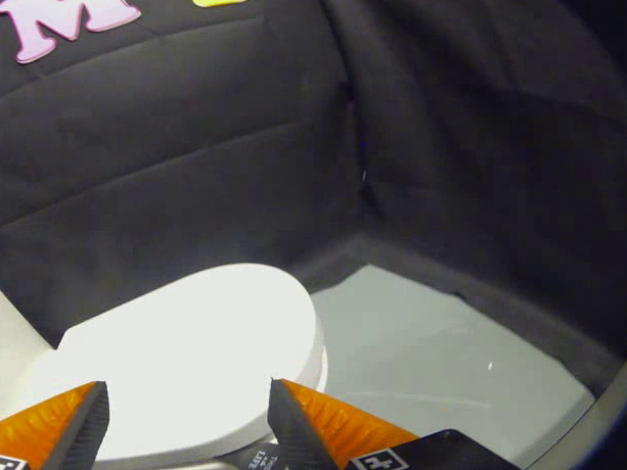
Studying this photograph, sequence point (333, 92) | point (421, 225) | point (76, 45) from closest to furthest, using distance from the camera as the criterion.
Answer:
point (76, 45), point (333, 92), point (421, 225)

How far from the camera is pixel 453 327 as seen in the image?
2.288 ft

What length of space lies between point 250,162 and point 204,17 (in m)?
0.453

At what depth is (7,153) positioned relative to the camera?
523mm

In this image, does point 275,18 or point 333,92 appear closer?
point 275,18

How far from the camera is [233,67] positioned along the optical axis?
0.708 m

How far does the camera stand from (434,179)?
836 mm

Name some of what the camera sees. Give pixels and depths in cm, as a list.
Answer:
- black cloth wall (161,147): 70.2 cm

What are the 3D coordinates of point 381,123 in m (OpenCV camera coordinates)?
(0.205, -0.341, 0.864)

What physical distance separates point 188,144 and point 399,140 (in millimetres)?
544

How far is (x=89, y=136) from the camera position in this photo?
24.10 inches

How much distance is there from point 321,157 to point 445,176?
0.341 meters

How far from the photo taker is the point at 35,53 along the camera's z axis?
1.548 feet

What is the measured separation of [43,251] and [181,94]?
58.4cm

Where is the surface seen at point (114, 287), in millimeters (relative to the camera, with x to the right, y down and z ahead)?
(-529, 164, 774)

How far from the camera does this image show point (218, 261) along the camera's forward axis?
0.882 metres

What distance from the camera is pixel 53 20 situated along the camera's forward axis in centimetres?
46.2

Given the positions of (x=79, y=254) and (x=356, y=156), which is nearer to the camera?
(x=79, y=254)
